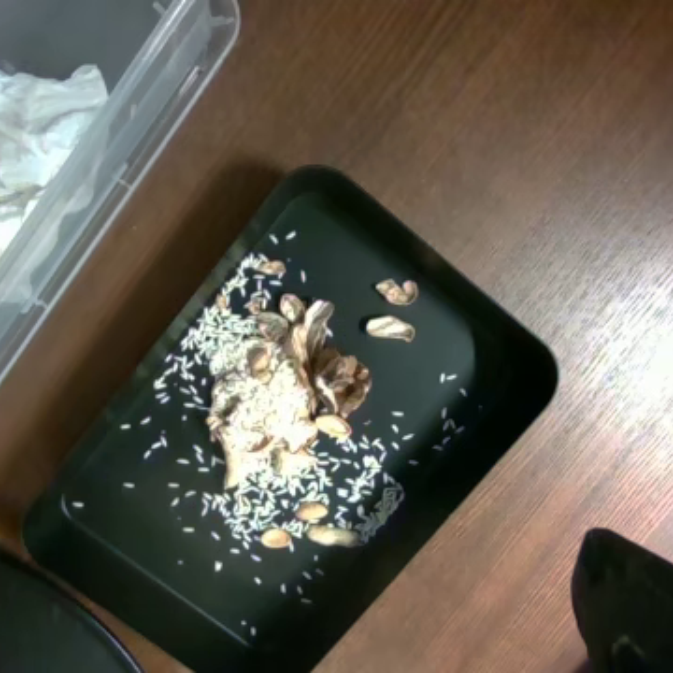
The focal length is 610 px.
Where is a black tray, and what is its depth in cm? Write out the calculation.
Pixel: (105, 535)
Opposite edges: (147, 636), (440, 258)
Size in the image = sqrt((440 - 147)^2 + (636 - 258)^2) = 478 px
Real size ≈ 27.9 cm
Depth = focal length * real size / size in the image = 610 * 27.9 / 478 = 35.6 cm
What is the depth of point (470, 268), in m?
0.359
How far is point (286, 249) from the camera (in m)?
0.351
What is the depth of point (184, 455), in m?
0.370
